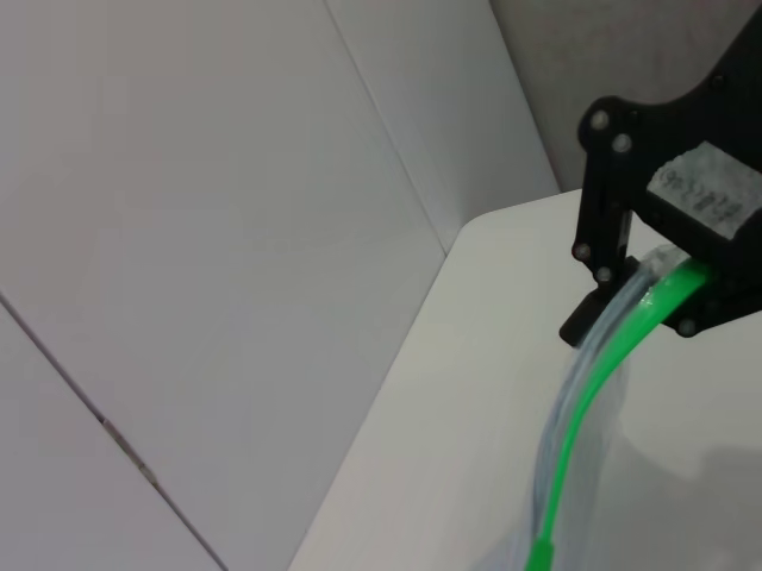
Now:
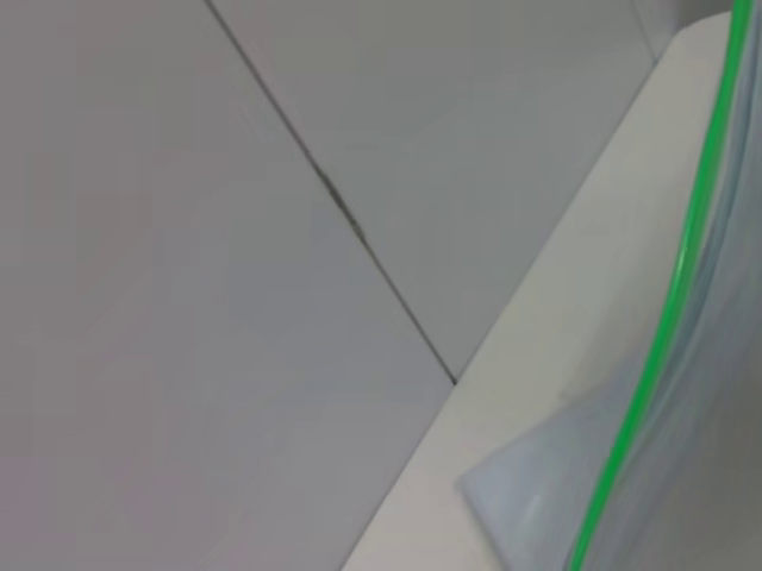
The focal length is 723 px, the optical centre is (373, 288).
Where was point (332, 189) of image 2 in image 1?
[116, 435]
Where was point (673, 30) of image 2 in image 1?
[459, 226]
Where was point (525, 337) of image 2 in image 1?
[332, 555]
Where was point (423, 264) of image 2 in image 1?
[222, 493]
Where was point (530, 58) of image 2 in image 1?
[325, 270]
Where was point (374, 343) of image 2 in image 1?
out of view
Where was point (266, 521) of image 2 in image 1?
out of view
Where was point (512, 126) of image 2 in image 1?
[311, 336]
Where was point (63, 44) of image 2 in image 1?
out of view
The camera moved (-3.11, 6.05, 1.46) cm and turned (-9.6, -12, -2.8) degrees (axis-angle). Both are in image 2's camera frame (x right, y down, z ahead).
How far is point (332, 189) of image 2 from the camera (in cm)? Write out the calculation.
In image 1: (116, 435)
Lens distortion: small
With the camera's turn undone = (116, 435) rotated by (9.6, 12, 2.8) degrees = (277, 299)
Disparity in y = 299 - 189 = 110 px
Pixels from centre = 299 - 288 = 11 px
Depth = (focal length × move down - pixels from centre × move ahead) / disparity = (723 × 6.05 - 11 × 1.46) / 110 = (4374.15 - 16.06) / 110 = 4358.09 / 110 = 39.6 cm
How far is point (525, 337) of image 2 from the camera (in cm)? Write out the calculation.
In image 1: (332, 555)
Lens distortion: small
With the camera's turn undone = (332, 555) rotated by (9.6, 12, 2.8) degrees = (473, 427)
Disparity in y = 427 - 337 = 90 px
Pixels from centre = 427 - 288 = 139 px
Depth = (focal length × move down - pixels from centre × move ahead) / disparity = (723 × 6.05 - 139 × 1.46) / 90 = (4374.15 - 202.94) / 90 = 4171.21 / 90 = 46.3 cm
